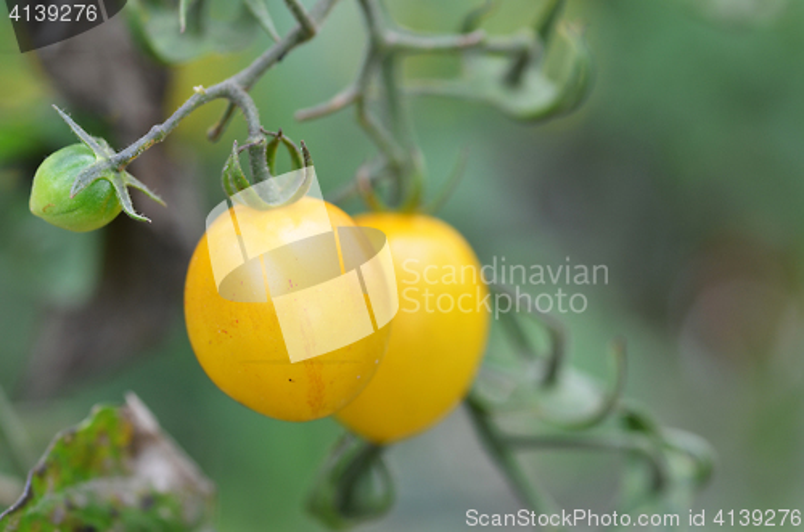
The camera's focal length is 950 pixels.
Question: Set the gripper width for the green unripe tomato @ 58,193: how wide is it in m? Number only.
Answer: 0.011

Question: Need to know how long the tomato calyx @ 106,171 is before moving on. (Unit: m) Number only.
Answer: 0.020

Question: Depth of the green unripe tomato @ 58,193 from the viewer in m? Number only.
Answer: 0.129

